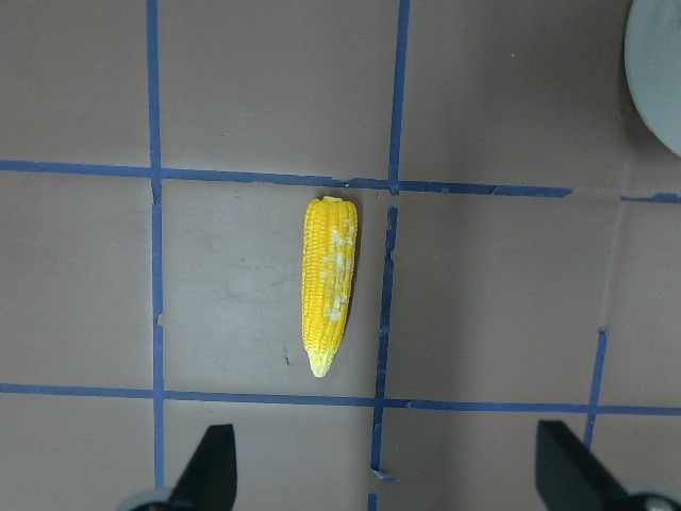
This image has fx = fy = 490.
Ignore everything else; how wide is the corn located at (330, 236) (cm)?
4.8 cm
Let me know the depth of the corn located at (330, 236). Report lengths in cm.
46.3 cm
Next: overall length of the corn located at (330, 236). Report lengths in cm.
18.3 cm
